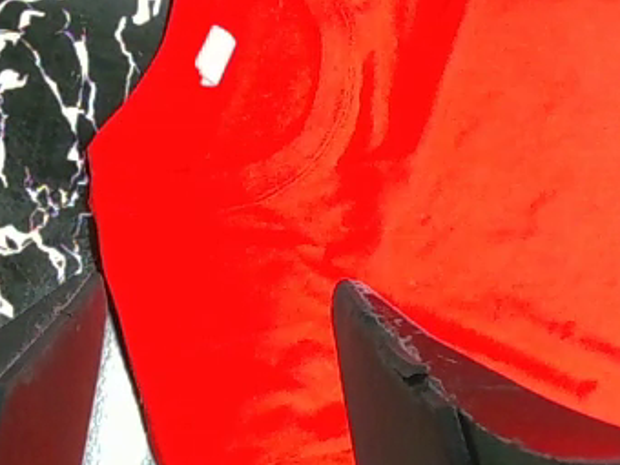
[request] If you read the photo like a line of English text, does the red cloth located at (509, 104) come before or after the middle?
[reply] After
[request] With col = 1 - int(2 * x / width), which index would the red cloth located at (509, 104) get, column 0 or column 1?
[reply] Column 0
